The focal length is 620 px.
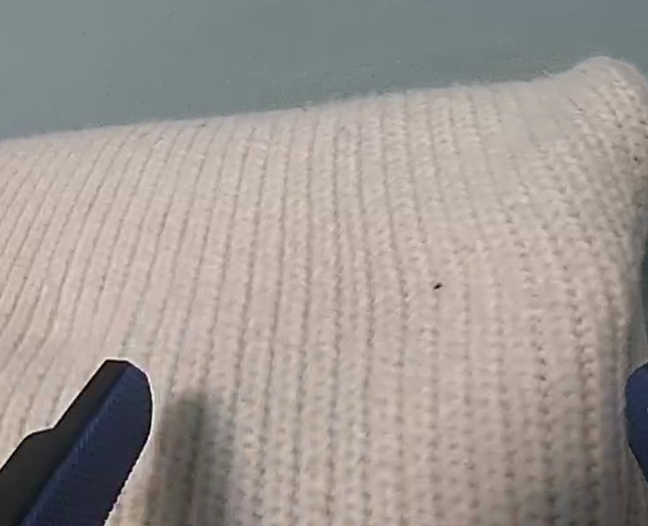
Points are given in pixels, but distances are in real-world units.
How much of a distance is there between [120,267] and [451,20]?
0.437 ft

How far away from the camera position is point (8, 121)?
224 mm

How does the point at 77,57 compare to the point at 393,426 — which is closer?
the point at 393,426

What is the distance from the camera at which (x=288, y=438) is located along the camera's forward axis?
0.385 feet

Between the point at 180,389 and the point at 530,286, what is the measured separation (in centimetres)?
7.6

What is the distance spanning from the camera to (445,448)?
0.110 metres

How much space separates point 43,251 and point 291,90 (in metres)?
0.094

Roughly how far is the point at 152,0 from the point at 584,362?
21.4 cm

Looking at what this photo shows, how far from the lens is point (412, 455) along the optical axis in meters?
0.110

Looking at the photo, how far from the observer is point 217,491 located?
113 mm

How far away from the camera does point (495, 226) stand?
0.133 metres

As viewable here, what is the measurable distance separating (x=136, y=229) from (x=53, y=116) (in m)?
0.096

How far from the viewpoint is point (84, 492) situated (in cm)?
8.5

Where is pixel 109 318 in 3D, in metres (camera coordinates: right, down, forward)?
(-0.051, 0.014, 0.141)

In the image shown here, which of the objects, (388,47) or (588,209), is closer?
(588,209)

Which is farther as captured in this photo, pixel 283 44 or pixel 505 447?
pixel 283 44

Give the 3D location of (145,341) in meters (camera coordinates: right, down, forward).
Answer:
(-0.041, 0.018, 0.136)

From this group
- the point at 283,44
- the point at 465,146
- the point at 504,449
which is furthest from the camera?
the point at 283,44

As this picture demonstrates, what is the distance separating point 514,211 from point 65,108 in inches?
6.78

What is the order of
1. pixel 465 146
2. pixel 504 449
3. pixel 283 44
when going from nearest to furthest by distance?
1. pixel 504 449
2. pixel 465 146
3. pixel 283 44

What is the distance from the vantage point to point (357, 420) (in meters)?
0.117

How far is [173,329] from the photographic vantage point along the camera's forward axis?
0.447 ft

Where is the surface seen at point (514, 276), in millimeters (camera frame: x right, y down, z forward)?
(40, 3, 125)
